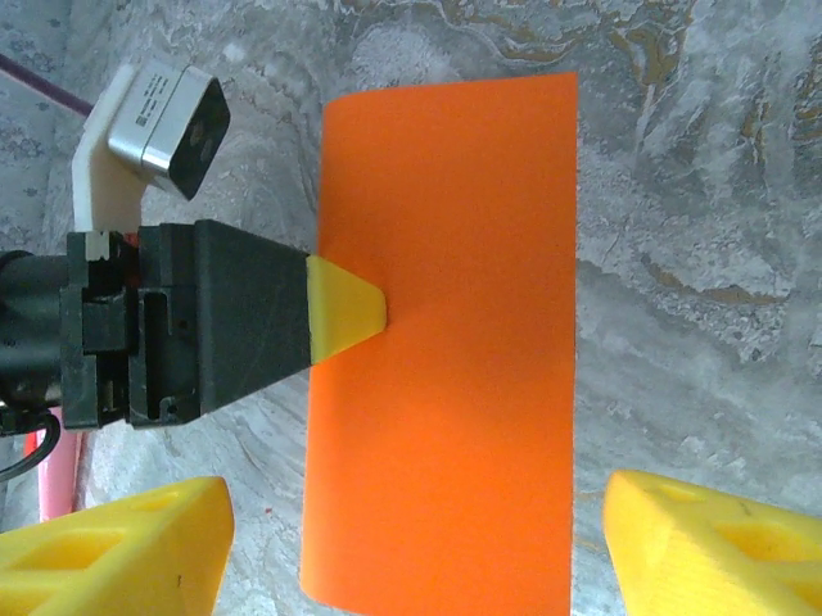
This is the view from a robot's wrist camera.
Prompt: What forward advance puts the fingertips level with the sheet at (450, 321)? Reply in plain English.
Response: Along the tool axis, the sheet at (450, 321) sits beyond the tool tip by 93mm.

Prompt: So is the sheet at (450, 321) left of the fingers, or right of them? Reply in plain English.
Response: The side of the gripper that the sheet at (450, 321) is on is the right.

